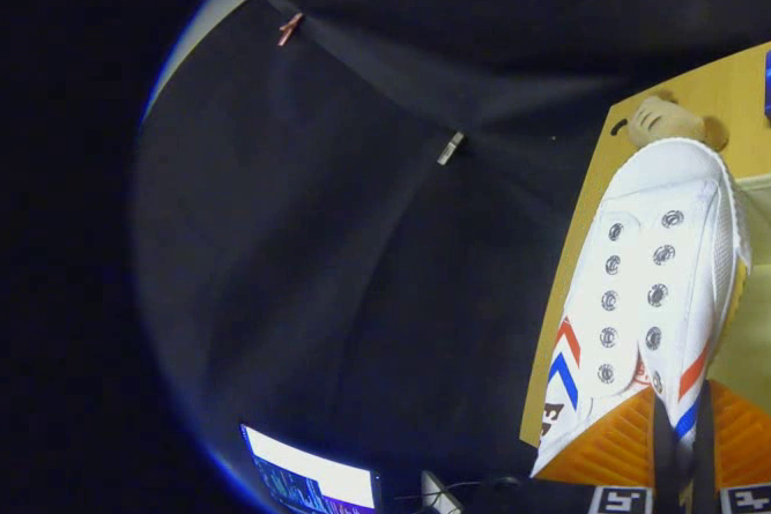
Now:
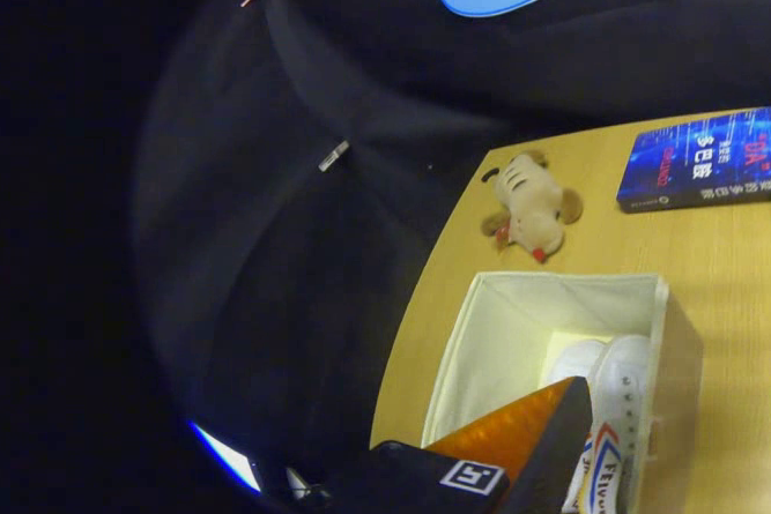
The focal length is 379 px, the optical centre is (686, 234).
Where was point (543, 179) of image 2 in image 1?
[679, 113]
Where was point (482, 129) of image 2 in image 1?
[597, 89]
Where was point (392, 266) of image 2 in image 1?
[535, 240]
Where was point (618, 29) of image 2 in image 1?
out of view
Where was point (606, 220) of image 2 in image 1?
[757, 139]
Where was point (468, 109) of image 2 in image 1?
[577, 72]
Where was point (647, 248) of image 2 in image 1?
out of view
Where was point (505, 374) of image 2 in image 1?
hidden
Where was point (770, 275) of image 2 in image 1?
out of view
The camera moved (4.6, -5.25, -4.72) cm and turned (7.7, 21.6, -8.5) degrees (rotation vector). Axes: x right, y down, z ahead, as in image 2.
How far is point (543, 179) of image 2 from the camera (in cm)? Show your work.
Same point in image 1: (679, 113)
Lens distortion: too large to triangulate
Depth by eye ≈ 60.4 cm
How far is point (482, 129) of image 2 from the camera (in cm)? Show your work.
Same point in image 1: (597, 89)
Lens distortion: too large to triangulate
Depth by eye ≈ 84.2 cm
